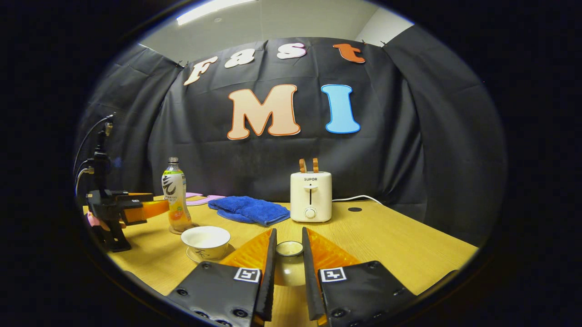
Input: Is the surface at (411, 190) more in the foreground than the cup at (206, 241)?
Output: No
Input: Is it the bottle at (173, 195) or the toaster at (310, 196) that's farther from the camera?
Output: The toaster
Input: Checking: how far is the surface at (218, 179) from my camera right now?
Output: Around 31.0 in
